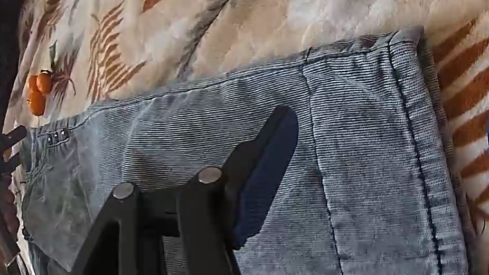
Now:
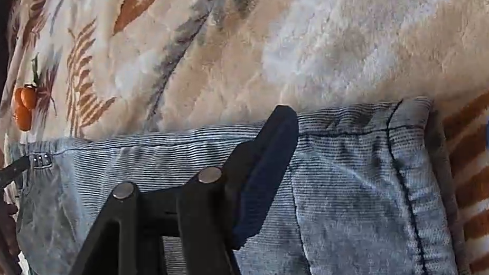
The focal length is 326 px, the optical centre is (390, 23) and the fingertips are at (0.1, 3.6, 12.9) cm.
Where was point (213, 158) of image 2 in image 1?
[243, 91]
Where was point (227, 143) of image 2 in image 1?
[256, 77]
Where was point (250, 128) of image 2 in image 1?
[277, 63]
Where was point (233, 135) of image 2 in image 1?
[262, 69]
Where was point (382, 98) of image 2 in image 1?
[384, 31]
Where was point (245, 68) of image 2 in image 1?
[272, 21]
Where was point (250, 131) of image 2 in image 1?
[277, 66]
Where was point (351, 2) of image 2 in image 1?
out of view
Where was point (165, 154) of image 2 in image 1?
[197, 95]
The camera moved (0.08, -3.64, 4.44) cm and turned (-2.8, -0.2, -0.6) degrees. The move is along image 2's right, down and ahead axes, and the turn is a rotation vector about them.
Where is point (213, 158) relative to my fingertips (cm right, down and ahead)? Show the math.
In image 1: (243, 91)
Lens distortion: too large to triangulate
Depth by eye ≈ 13.5 cm
Right of the camera ≈ -8.8 cm
Down from the camera ≈ 6.7 cm
From the fingertips = (right, down, depth) - fingertips = (-8.8, 6.7, 13.5) - (0.1, 3.6, 12.9) = (-8.9, 3.1, 0.6) cm
Between the fingers? no
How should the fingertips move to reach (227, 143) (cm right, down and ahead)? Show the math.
In image 1: (256, 77)
Lens distortion: too large to triangulate
Depth by eye ≈ 13.7 cm
Right of the camera ≈ -7.9 cm
Down from the camera ≈ 5.9 cm
From the fingertips = (right, down, depth) - fingertips = (-7.9, 5.9, 13.7) - (0.1, 3.6, 12.9) = (-8.0, 2.3, 0.8) cm
Between the fingers? no
